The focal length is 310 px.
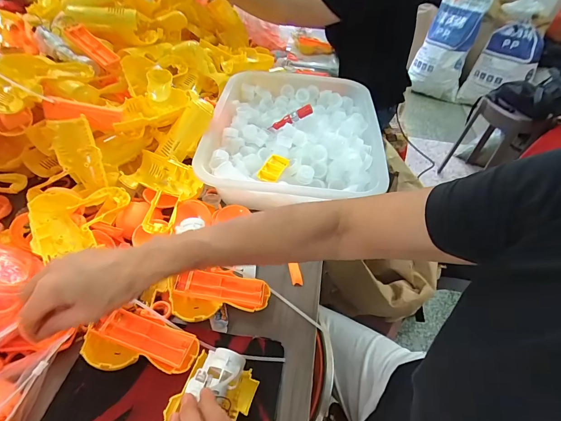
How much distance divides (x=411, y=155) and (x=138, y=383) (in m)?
1.701

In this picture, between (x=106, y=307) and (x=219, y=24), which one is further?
(x=219, y=24)

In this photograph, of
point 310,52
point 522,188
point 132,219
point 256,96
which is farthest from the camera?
point 310,52

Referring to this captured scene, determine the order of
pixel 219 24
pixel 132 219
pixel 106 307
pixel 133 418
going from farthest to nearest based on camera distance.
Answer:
1. pixel 219 24
2. pixel 132 219
3. pixel 133 418
4. pixel 106 307

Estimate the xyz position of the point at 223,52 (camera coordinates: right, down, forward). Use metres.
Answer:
(-0.138, -0.381, 0.757)

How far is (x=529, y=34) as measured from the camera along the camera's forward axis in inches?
72.18

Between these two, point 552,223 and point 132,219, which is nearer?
point 552,223

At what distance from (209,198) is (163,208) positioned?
0.075 meters

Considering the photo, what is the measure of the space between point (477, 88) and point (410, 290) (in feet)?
6.759

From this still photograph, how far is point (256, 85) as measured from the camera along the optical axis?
2.258 feet

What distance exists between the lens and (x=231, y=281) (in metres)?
0.414

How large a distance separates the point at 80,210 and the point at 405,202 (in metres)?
0.448

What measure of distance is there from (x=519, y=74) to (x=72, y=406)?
2553 mm

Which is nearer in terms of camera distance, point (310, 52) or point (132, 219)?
point (132, 219)

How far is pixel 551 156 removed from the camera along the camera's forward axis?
22.9 cm

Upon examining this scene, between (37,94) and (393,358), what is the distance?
26.60 inches

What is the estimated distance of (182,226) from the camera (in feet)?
1.426

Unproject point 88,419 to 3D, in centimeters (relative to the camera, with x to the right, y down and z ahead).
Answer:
(-21.3, 23.2, 34.8)

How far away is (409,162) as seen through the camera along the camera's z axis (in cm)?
173.2

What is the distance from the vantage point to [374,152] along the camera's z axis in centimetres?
53.2

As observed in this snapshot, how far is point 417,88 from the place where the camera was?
2.254 m

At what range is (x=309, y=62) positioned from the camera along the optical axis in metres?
0.943

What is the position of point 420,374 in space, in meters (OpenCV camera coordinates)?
(0.139, 0.163, 0.312)
